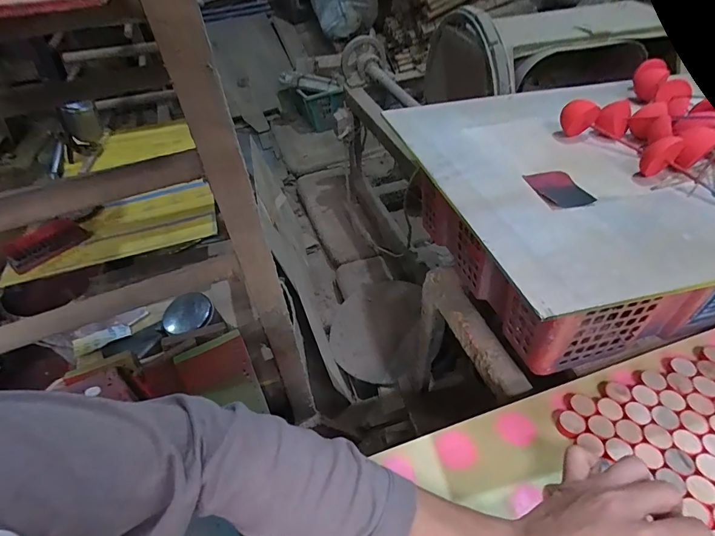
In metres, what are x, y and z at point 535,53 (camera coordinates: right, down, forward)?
(0.273, -0.329, 0.617)

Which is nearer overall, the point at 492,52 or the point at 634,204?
the point at 634,204

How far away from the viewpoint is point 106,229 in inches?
33.49

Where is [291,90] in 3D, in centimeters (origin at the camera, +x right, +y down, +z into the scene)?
(-34.9, -93.4, 210.7)

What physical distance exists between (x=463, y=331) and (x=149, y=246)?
623mm

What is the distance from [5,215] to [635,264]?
1.763 ft

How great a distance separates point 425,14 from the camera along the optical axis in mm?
2059

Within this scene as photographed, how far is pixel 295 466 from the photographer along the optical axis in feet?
0.94

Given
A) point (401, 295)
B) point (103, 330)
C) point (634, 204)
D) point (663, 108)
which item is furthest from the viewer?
point (401, 295)

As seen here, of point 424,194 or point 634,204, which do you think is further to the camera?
point 424,194

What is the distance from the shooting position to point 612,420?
37.1 cm

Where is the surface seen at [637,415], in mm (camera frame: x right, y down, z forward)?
(260, 136, 373)

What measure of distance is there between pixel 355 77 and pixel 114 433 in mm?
1282

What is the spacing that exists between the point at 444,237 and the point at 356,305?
2.117 ft

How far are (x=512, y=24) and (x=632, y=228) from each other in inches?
19.14

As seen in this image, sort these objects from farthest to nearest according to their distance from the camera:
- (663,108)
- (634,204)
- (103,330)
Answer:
(103,330), (663,108), (634,204)

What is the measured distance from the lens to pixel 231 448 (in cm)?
28.3

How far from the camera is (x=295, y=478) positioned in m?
0.28

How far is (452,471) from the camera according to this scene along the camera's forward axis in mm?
360

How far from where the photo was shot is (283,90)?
2.17 m

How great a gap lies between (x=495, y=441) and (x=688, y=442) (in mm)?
163

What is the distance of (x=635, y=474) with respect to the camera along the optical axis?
0.962ft

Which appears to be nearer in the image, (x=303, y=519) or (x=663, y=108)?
(x=303, y=519)
